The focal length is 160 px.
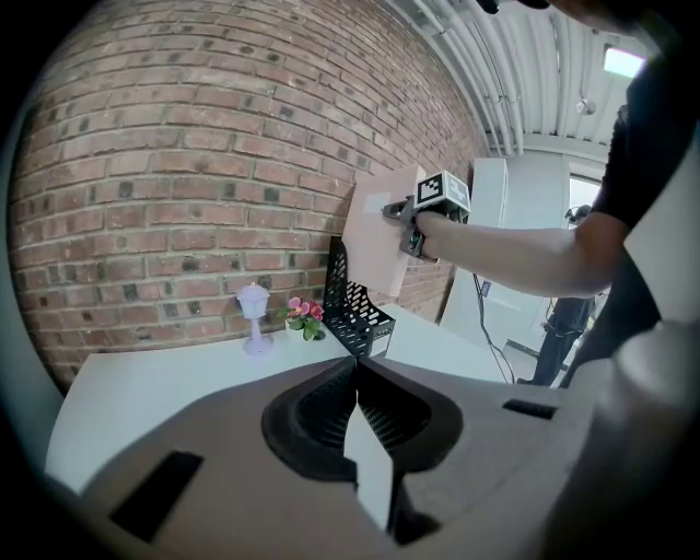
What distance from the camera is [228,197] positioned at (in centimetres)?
31.1

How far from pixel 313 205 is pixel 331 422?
492mm

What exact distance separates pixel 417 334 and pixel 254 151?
77.8 cm

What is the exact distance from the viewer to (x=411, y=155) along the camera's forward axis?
2.093 ft

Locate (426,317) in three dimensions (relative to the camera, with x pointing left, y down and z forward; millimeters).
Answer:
(-628, 334, 1303)

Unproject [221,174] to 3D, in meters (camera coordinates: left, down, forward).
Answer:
(0.298, -0.239, 0.283)

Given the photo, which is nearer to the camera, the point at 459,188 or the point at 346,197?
the point at 459,188

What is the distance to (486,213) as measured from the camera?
1.06 meters

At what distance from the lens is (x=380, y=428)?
7.5 cm

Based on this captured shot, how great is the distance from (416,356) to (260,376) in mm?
443

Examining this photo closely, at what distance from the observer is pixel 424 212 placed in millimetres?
274

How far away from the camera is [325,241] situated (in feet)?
1.70

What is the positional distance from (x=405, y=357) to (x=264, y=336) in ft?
1.41

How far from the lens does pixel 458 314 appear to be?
132.5cm

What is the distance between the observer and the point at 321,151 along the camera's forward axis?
408mm

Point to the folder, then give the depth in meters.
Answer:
(378, 235), 0.423 meters

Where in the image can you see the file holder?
(356, 308)

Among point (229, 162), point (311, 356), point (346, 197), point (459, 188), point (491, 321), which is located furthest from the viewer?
point (491, 321)

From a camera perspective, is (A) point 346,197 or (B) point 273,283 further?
(A) point 346,197
